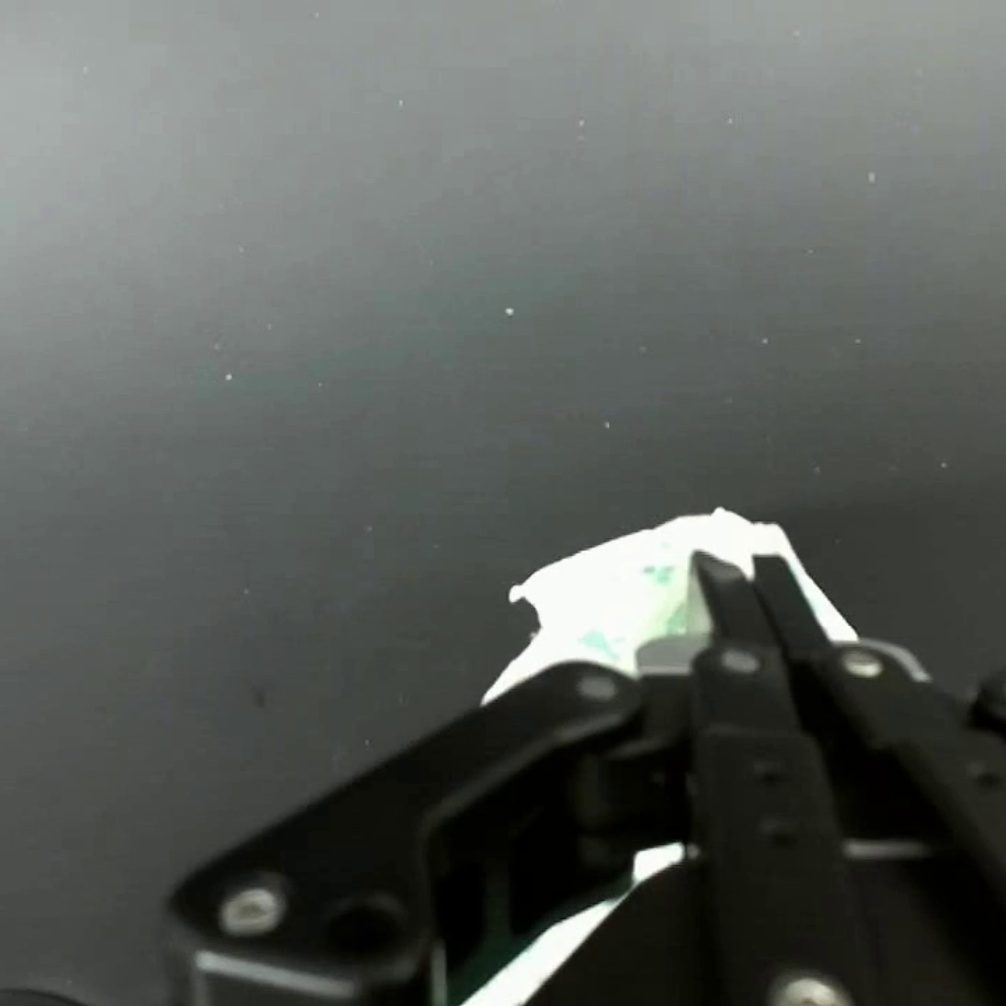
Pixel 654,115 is 0.0 cm above the table.
